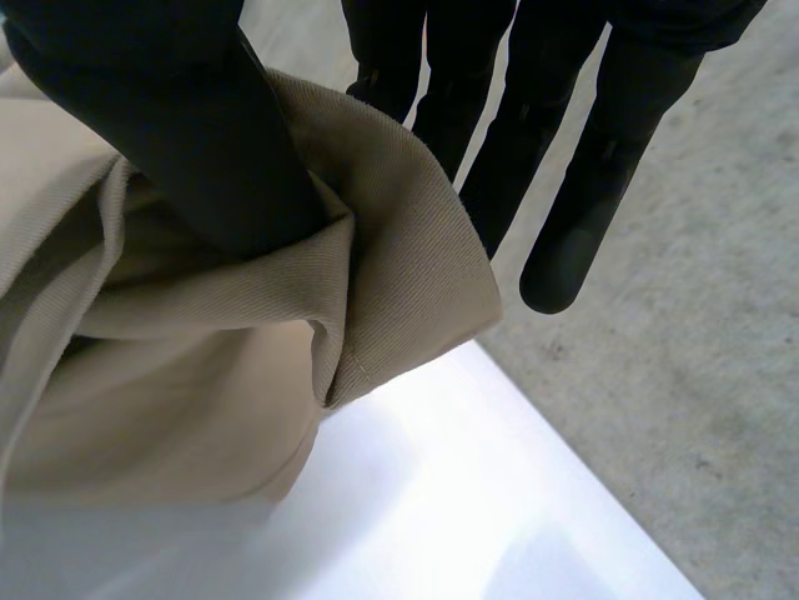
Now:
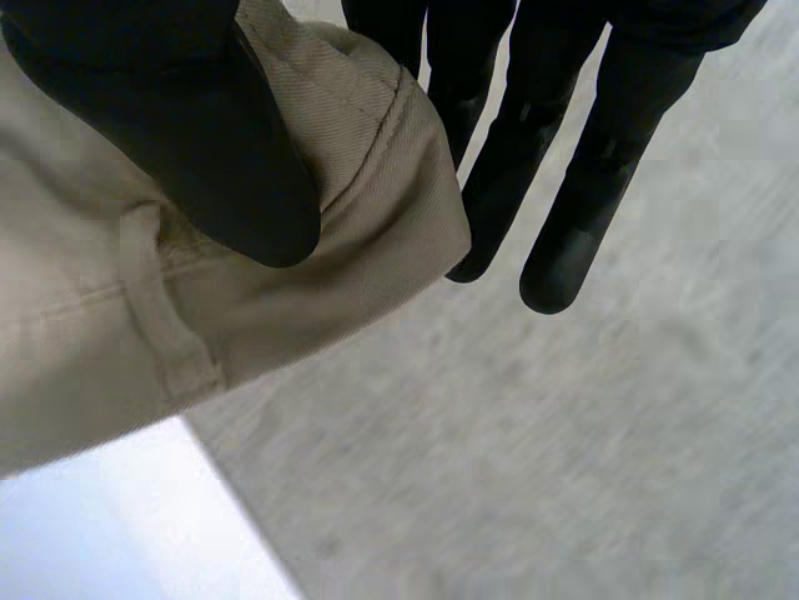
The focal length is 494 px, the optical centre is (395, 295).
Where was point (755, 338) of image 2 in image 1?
out of view
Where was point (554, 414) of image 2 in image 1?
out of view
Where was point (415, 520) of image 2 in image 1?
[652, 320]
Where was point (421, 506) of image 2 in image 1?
[660, 305]
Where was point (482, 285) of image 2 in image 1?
[740, 46]
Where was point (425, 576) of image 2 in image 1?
[665, 374]
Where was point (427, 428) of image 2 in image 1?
[666, 223]
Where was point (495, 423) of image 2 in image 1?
[755, 208]
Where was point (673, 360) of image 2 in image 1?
out of view
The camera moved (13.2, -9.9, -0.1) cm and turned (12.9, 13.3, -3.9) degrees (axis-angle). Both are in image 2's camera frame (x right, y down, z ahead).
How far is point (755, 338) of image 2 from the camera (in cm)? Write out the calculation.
Same point in image 1: out of view, so can't triangulate
Depth ≈ 53.7 cm
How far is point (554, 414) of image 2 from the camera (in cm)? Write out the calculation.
Same point in image 1: out of view, so can't triangulate
Depth ≈ 58.0 cm
